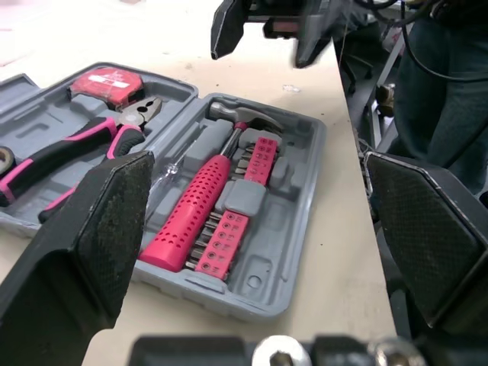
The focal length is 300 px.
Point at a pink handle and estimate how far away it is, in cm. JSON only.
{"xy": [166, 252], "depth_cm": 15.6}
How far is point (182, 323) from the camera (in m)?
0.148
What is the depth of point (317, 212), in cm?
22.0
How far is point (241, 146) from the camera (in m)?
0.252
